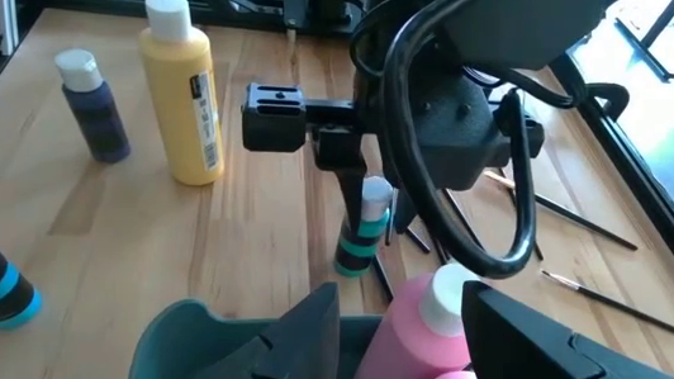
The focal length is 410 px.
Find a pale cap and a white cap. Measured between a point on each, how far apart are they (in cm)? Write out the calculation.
Pale cap: at (80, 70), depth ≈ 31.9 cm
White cap: at (376, 193), depth ≈ 29.3 cm
Offset across the image ≈ 25.2 cm
Depth offset = 31.9 - 29.3 = 2.6 cm
Distance = √(offset across the image² + depth offset²) = √(25.2² + 2.6²) = 25.3 cm
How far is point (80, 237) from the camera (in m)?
0.34
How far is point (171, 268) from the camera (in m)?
0.34
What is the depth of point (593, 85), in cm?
59.0
